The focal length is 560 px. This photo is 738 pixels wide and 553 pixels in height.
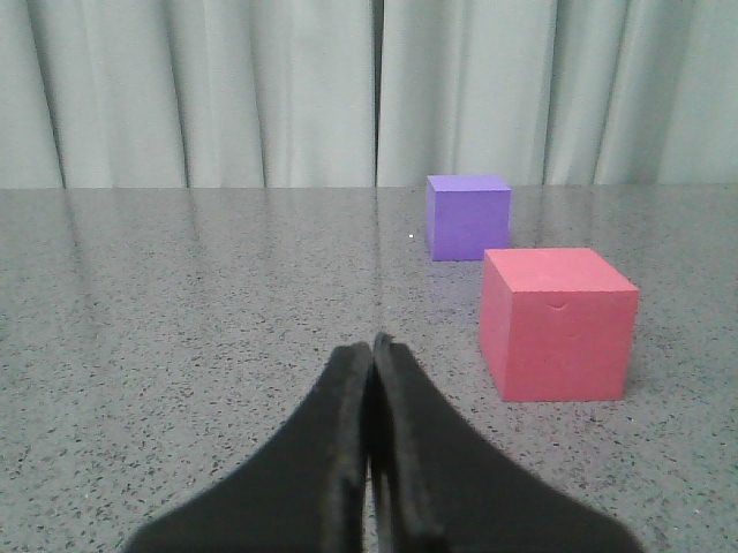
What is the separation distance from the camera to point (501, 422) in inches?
10.48

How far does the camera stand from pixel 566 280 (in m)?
0.275

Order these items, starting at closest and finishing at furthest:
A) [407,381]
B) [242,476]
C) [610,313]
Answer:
[242,476], [407,381], [610,313]

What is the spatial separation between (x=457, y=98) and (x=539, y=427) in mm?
515

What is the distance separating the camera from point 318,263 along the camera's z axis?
46.8 centimetres

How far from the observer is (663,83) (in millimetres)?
691

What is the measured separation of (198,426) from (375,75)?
1.691ft

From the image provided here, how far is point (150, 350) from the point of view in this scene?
337mm

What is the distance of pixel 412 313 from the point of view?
37.6cm

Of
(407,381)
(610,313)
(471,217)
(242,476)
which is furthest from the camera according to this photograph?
(471,217)

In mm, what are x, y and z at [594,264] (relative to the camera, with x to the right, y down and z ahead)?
(116, 7, 295)

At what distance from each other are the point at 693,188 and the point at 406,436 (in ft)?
2.406

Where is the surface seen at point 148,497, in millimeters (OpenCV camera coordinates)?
(-88, 98, 227)

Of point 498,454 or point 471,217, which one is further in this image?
point 471,217

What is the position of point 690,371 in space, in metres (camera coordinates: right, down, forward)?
(0.173, 0.065, 0.307)

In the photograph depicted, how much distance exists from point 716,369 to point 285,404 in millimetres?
232

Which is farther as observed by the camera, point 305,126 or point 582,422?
point 305,126

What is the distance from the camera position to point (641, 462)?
0.794 feet

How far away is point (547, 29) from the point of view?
2.135 ft

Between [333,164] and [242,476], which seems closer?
[242,476]

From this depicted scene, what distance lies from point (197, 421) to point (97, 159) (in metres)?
0.535

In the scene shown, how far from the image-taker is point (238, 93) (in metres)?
0.674

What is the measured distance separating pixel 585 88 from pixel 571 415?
514mm
